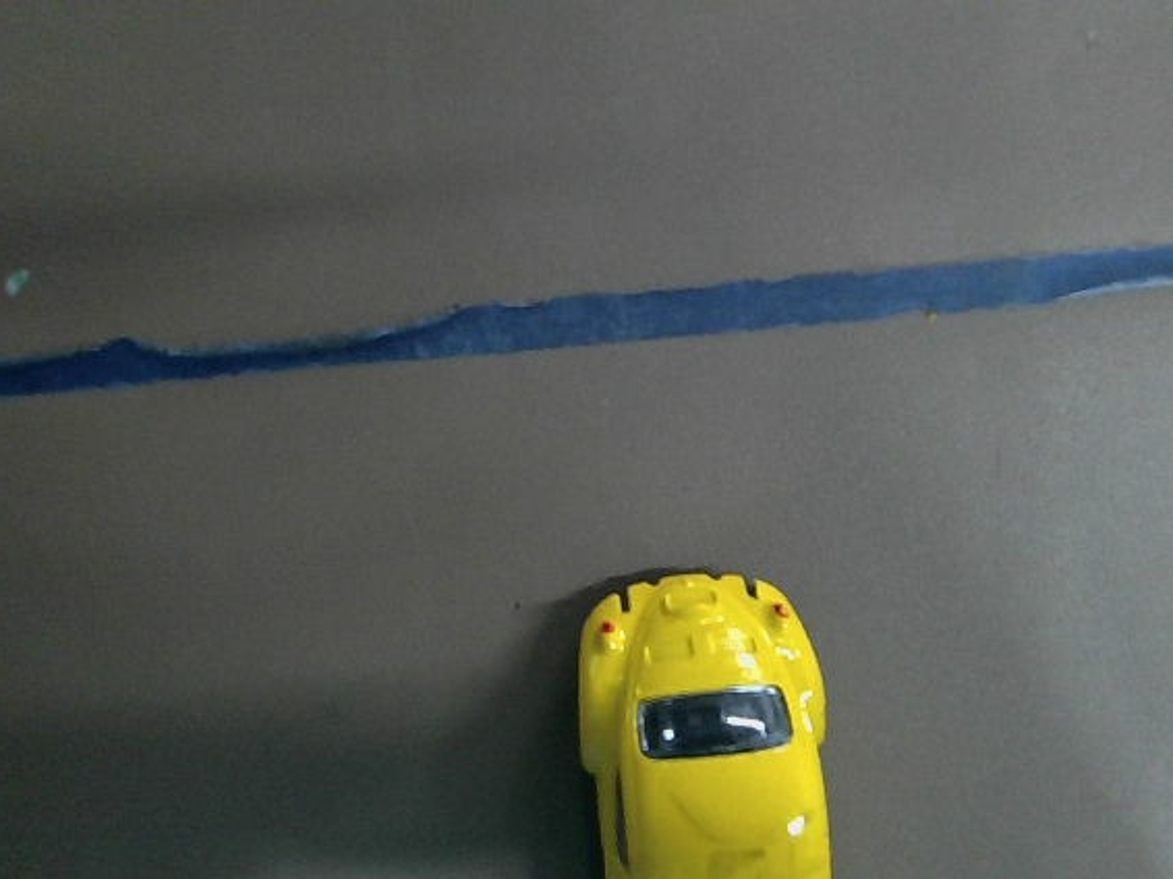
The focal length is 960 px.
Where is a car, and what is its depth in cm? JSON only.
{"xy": [699, 674], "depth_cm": 16.6}
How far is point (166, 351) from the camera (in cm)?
18.0
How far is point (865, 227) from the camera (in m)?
0.187
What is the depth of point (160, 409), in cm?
18.2
